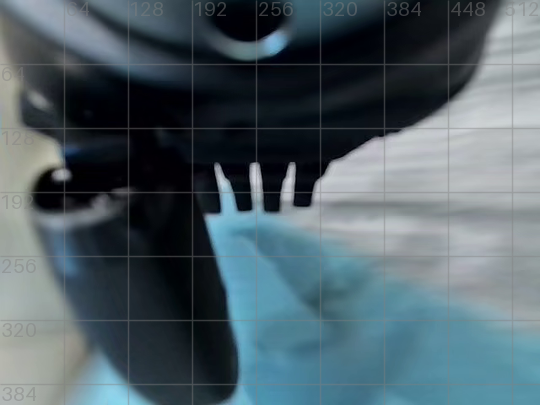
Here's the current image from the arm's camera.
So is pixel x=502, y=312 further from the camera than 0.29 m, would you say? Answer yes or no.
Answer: No
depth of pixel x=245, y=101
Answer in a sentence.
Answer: Its depth is about 0.049 m.
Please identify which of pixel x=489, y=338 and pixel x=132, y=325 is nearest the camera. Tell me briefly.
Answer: Closer: pixel x=132, y=325
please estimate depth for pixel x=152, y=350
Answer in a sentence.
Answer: That's 0.066 m.
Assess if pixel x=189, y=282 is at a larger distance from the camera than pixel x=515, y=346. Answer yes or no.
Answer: No
